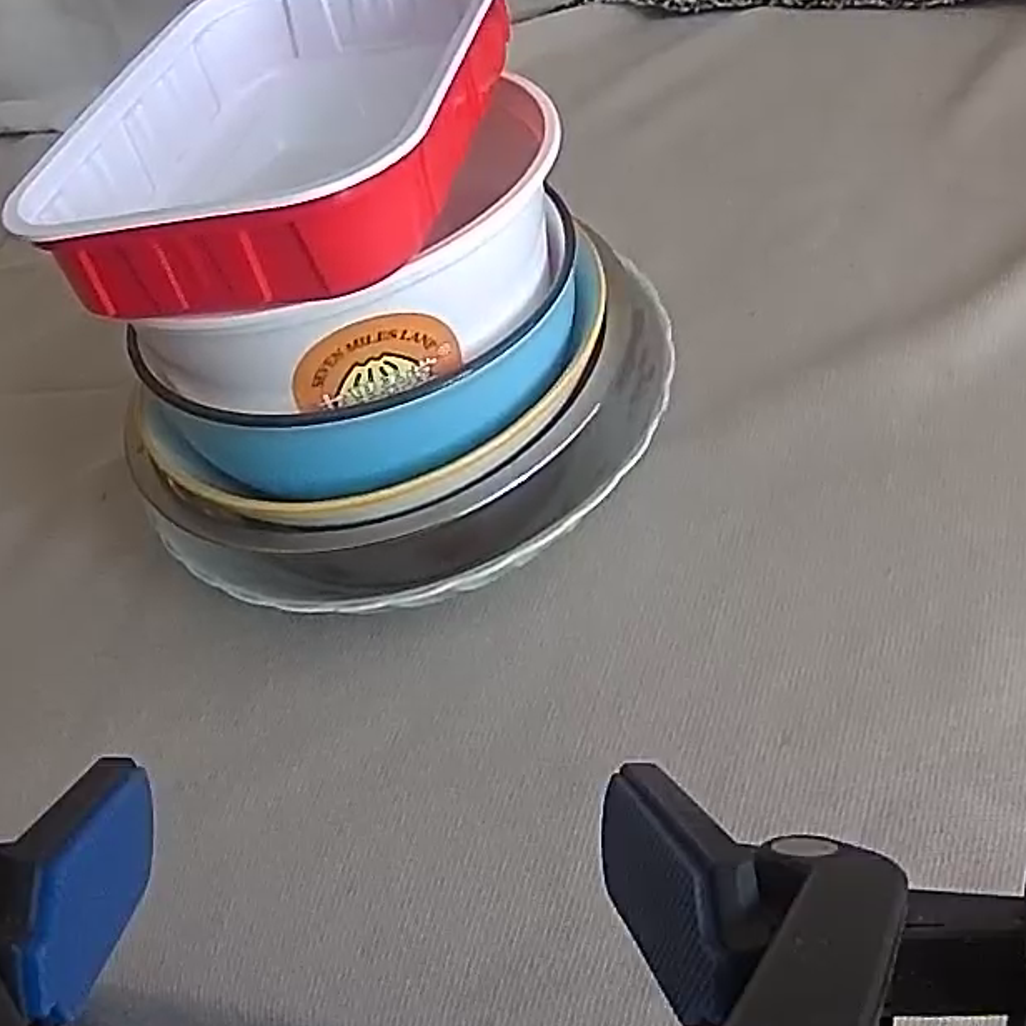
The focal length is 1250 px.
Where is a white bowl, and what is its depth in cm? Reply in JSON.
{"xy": [418, 327], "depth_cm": 31.7}
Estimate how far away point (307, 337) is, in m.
0.316
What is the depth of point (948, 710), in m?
0.310
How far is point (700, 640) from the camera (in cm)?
35.4
